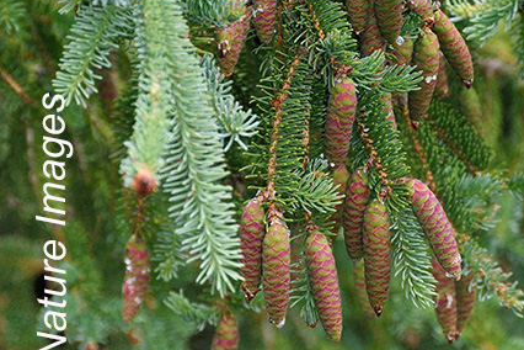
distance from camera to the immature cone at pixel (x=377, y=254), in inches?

about 18.1 in

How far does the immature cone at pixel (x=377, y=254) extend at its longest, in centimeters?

about 4.5 cm

